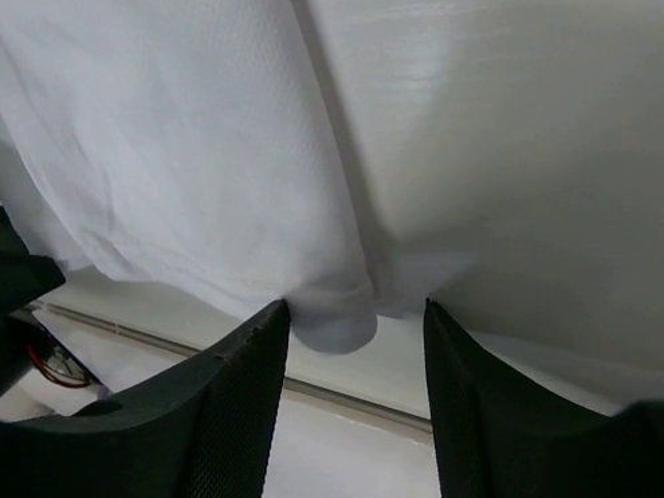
How far away from the viewer does the surface at x=27, y=232 sit (centimetres)? Use a full sentence. -> The surface at x=27, y=232 appears at a camera distance of 24.4 centimetres.
camera to the surface at x=116, y=328 distance pls
(Unit: centimetres) Use a full sentence. -> The surface at x=116, y=328 lies at roughly 32.8 centimetres from the camera.
Would you say the surface at x=411, y=22 or the surface at x=482, y=224 is farther from the camera? Use a full sentence. -> Of the surface at x=411, y=22 and the surface at x=482, y=224, the more remote from the camera is the surface at x=482, y=224.
is the camera less than 4 centimetres away from the surface at x=663, y=114
(yes/no) -> no
